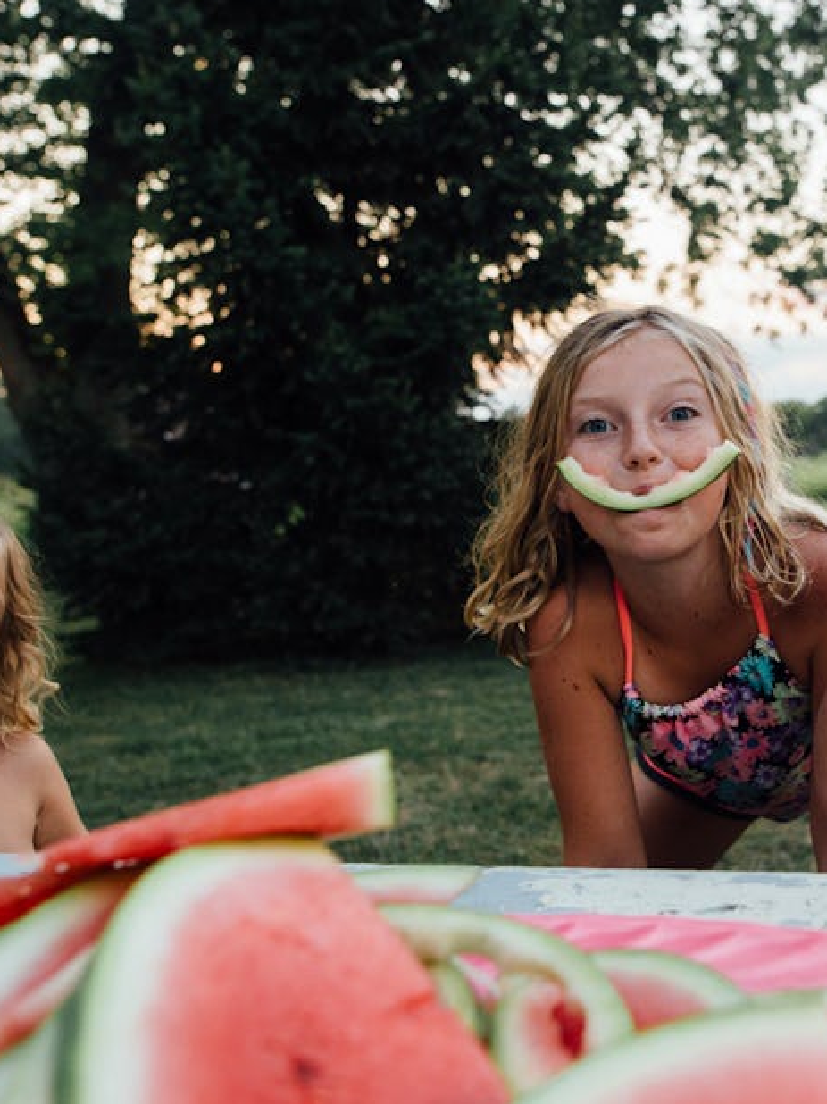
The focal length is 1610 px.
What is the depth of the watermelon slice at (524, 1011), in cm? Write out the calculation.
Edge pixels: (391, 905), (527, 1092)
Actual span ≈ 7.2 cm
Span in pixels = √((527 - 391)² + (1092 - 905)²) = 231 px
Distance from the camera = focal length · actual span / span in pixels = 1610 · 7.2 / 231 = 50.2 cm
